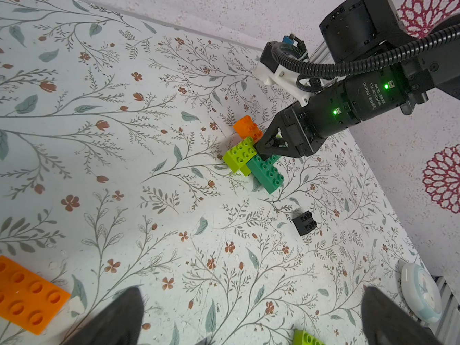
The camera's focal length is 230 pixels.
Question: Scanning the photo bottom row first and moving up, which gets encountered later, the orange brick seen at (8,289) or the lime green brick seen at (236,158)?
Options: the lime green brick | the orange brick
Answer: the lime green brick

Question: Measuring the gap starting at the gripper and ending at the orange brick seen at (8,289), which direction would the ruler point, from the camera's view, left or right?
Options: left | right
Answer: left

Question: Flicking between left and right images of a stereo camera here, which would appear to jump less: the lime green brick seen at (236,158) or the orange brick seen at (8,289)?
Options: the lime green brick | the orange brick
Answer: the lime green brick

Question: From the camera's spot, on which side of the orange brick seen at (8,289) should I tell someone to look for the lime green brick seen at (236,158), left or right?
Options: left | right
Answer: right

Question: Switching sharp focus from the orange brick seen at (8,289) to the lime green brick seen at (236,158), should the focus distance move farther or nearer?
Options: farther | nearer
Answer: farther

